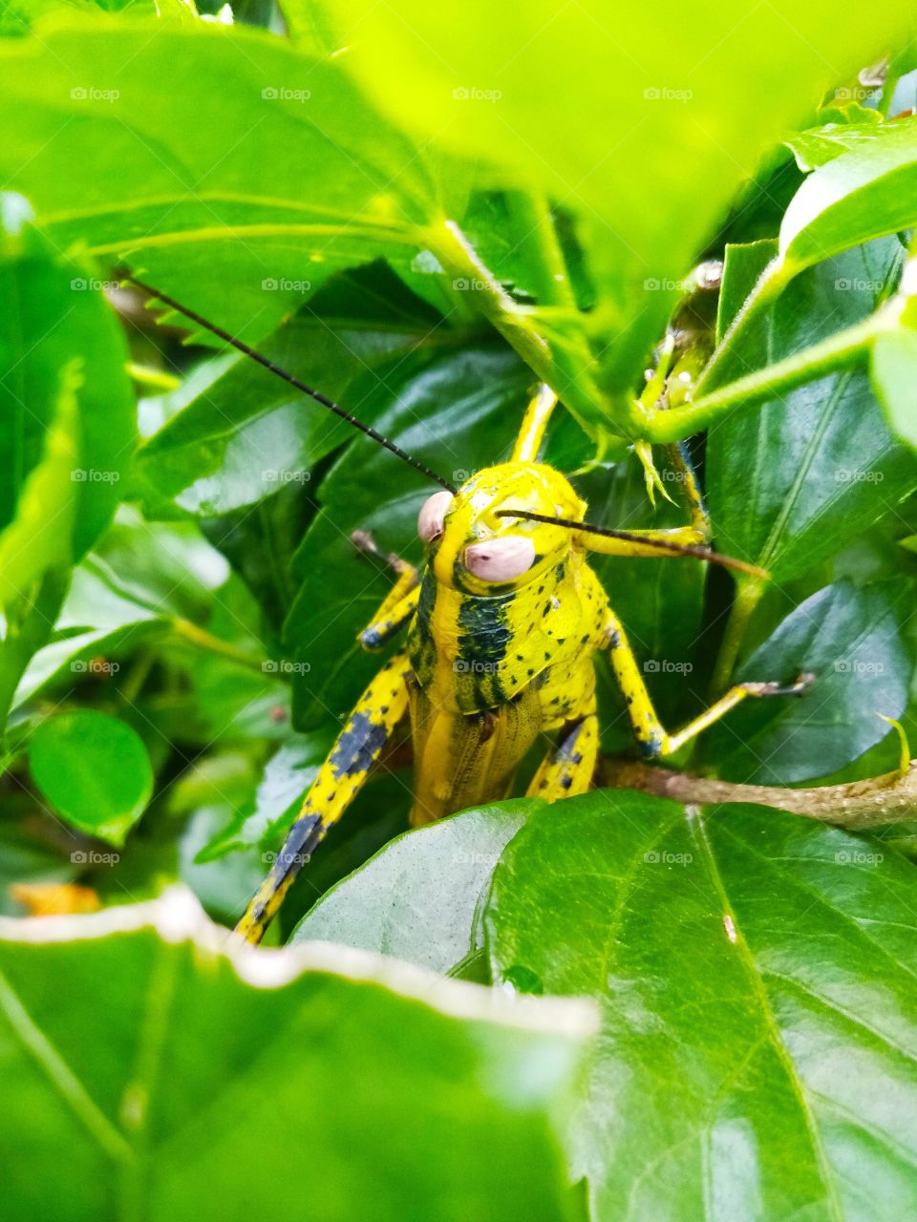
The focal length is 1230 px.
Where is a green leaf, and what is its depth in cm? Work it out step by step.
Position in the image: (274, 414)
Edge pixels: (161, 495), (411, 295)
Apparent size = sqrt((411 - 161)^2 + (495 - 295)^2) = 320 px
Actual size: about 2.8 cm
Depth = focal length * actual size / apparent size = 1230 * 2.8 / 320 = 10.8 cm
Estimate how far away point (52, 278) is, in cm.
6.9
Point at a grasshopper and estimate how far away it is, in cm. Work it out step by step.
Position in the image: (494, 642)
Edge pixels: (254, 941), (671, 448)
Apparent size = sqrt((671 - 254)^2 + (941 - 448)^2) = 646 px
Actual size: about 5.5 cm
Depth = focal length * actual size / apparent size = 1230 * 5.5 / 646 = 10.5 cm
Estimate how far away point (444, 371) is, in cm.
10.7
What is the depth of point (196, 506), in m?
0.109
